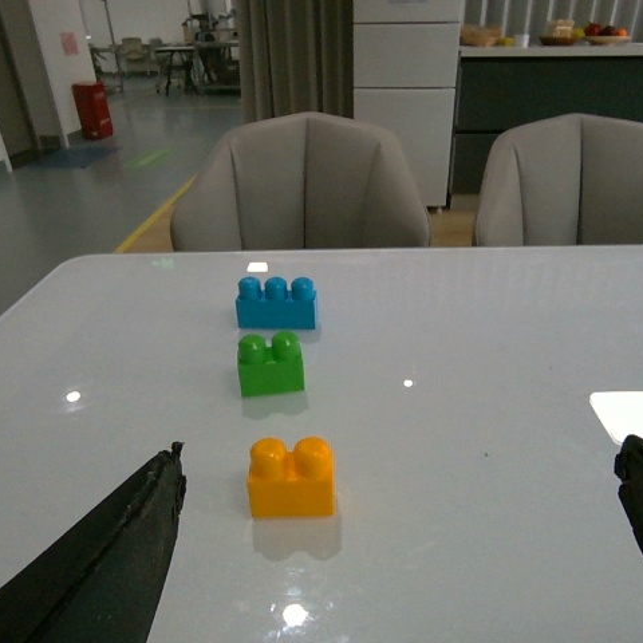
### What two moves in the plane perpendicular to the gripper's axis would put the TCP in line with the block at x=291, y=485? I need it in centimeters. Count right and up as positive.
[-4.2, -22.0]

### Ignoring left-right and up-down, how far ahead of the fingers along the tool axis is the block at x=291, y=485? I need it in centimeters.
19.9

